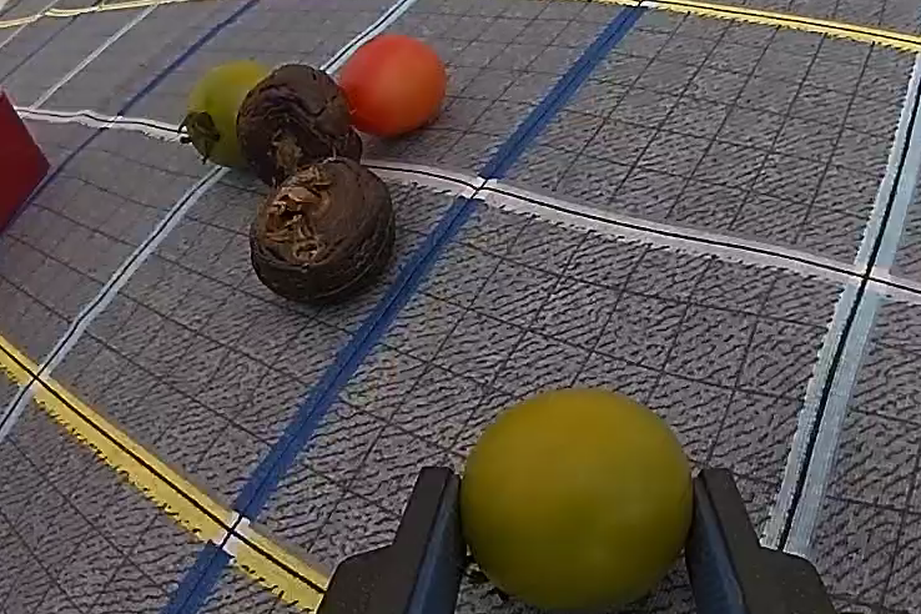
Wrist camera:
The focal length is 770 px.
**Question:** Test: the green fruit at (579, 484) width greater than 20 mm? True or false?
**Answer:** true

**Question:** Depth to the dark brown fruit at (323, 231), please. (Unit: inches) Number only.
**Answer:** 6.9

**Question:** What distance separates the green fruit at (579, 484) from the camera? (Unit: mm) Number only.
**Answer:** 105

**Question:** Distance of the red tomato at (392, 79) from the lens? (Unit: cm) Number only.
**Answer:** 21.5

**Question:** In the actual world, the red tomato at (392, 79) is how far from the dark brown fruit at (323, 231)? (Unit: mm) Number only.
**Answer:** 62

